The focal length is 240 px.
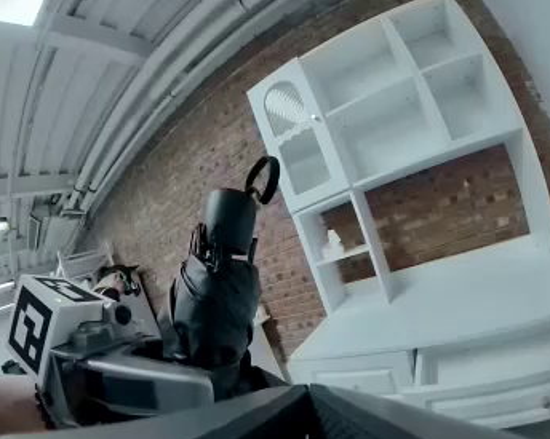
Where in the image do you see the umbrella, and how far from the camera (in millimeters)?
(221, 283), 173 millimeters

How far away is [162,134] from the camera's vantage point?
2.195 metres

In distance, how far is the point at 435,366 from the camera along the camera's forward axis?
53.3 cm

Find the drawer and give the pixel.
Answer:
(536, 375)

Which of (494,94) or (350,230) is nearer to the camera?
(494,94)

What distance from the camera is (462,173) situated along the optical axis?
3.227ft

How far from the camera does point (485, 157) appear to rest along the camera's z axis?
920mm

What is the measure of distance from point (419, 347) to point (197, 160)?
191.6 cm

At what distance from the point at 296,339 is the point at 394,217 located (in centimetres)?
103.0

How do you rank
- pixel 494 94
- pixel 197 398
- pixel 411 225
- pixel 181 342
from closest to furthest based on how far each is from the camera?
1. pixel 197 398
2. pixel 181 342
3. pixel 494 94
4. pixel 411 225

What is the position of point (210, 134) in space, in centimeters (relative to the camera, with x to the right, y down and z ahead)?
(-49.9, -65.4, 185.1)

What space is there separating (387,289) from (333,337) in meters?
0.333

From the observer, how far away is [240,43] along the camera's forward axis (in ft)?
5.465

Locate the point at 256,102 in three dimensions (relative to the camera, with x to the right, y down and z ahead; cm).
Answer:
(-10.0, -59.1, 120.3)

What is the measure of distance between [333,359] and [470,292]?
1.828 ft

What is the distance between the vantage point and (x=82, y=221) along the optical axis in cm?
319.7

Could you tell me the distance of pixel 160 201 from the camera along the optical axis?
222.8 centimetres

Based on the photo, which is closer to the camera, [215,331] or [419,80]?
[215,331]

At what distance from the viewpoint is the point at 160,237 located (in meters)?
2.259
